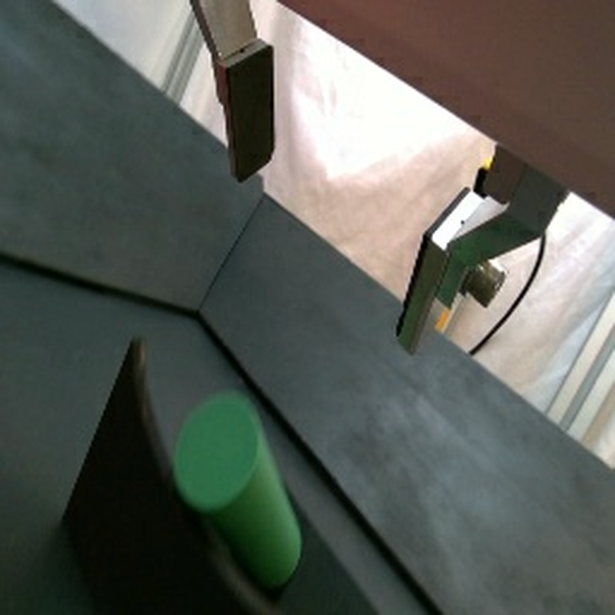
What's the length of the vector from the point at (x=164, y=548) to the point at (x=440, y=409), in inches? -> 12.4 in
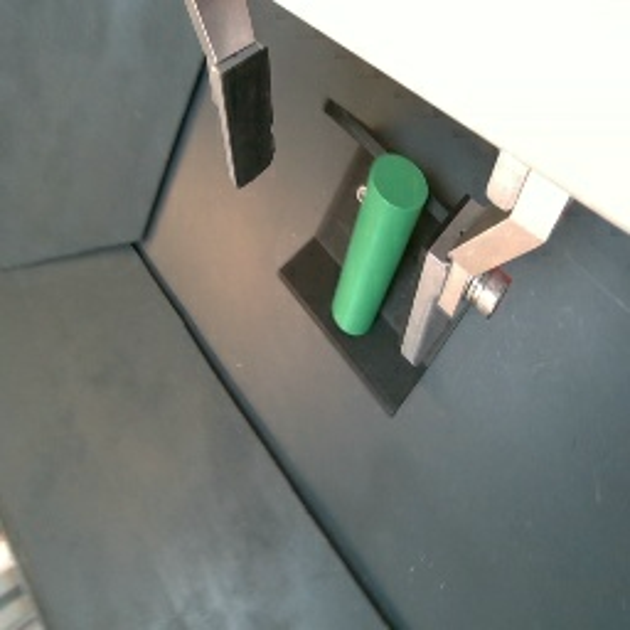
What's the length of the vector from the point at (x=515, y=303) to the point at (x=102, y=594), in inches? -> 14.3 in
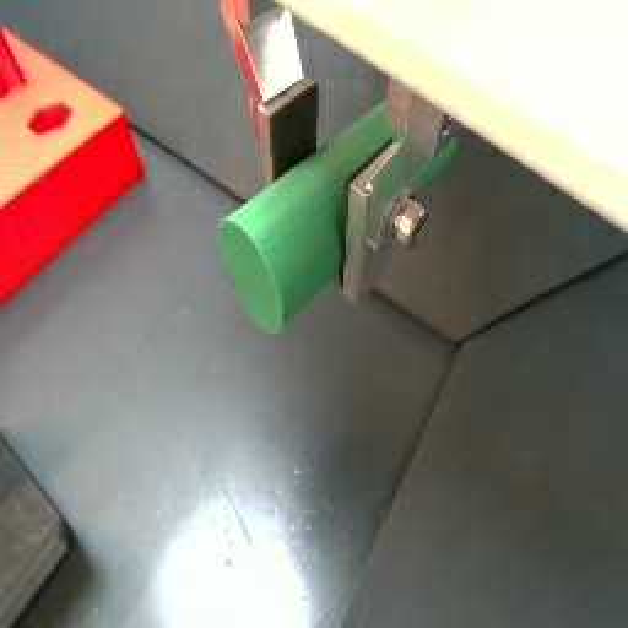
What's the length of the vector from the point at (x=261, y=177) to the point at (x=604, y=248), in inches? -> 9.1 in
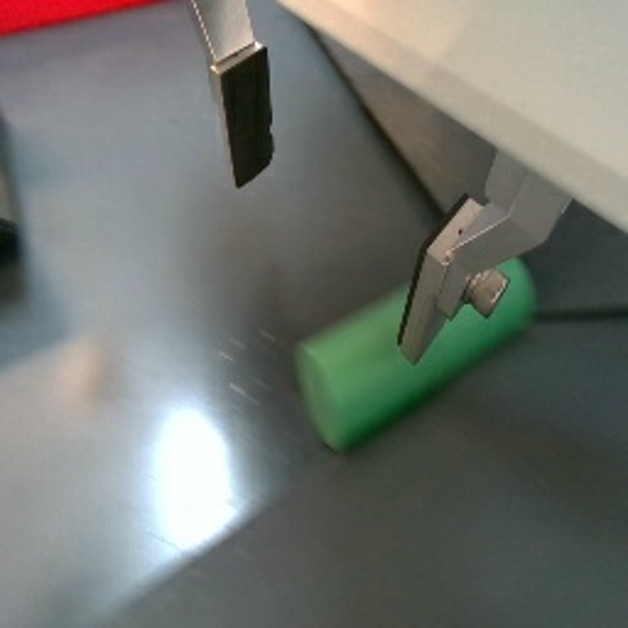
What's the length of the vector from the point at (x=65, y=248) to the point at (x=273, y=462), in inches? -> 5.3 in
